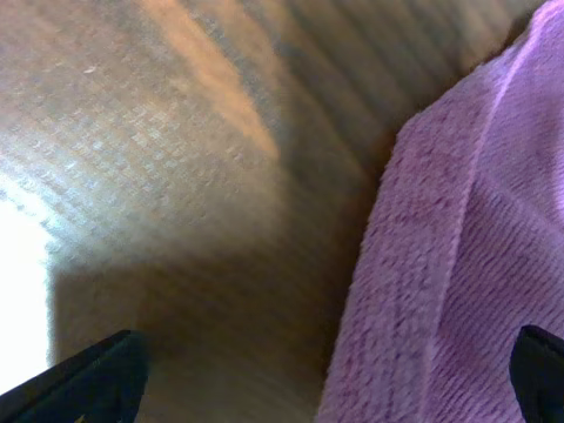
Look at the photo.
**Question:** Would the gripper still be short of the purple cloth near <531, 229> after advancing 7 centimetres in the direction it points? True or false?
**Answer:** False.

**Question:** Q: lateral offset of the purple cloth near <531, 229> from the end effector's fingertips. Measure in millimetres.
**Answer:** 73 millimetres to the right.

